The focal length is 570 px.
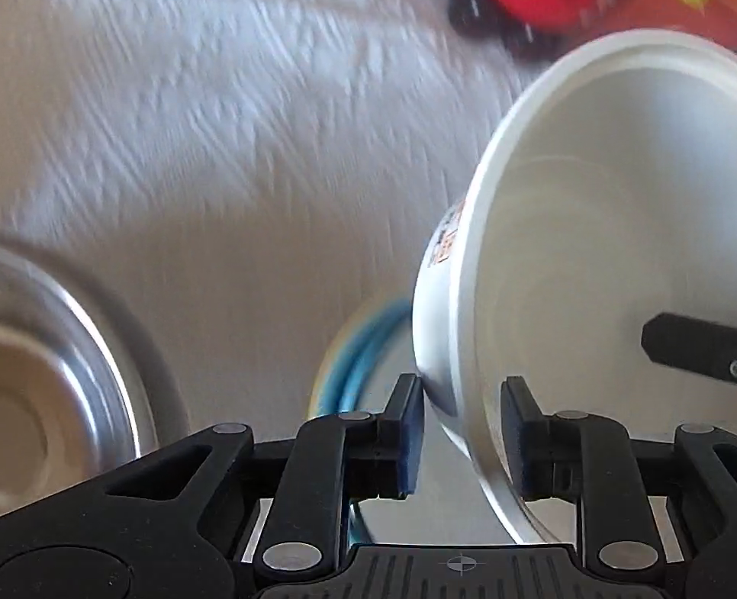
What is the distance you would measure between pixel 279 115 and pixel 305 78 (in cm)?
2.9

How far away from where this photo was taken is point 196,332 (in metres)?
0.27

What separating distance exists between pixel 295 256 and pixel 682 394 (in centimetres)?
19.8

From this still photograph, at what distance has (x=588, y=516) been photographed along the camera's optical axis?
0.222 feet

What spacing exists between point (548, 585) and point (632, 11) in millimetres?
356

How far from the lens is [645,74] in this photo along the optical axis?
0.13 m

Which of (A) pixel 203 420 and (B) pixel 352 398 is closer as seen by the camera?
(B) pixel 352 398

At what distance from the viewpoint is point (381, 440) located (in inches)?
4.21

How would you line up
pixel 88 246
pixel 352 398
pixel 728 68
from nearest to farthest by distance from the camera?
pixel 728 68
pixel 352 398
pixel 88 246

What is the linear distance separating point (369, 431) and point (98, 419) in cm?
19.1

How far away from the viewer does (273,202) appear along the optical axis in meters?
0.30

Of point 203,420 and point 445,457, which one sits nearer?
point 203,420

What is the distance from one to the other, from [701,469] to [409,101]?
301 millimetres

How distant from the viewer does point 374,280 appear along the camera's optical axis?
30.8 centimetres

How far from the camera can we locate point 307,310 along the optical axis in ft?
0.96

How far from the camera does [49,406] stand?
0.781 ft

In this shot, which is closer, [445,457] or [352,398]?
[352,398]

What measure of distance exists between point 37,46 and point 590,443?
0.31m

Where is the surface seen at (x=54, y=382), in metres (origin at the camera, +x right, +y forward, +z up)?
(-0.150, 0.240, -0.041)

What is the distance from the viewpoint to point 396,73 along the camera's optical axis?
33.4 cm

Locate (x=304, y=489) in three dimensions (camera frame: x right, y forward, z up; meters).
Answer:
(-0.010, 0.080, -0.028)

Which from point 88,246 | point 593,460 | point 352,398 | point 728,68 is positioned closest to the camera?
point 593,460

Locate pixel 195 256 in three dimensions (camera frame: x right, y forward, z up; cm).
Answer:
(-8.8, 28.1, 2.0)
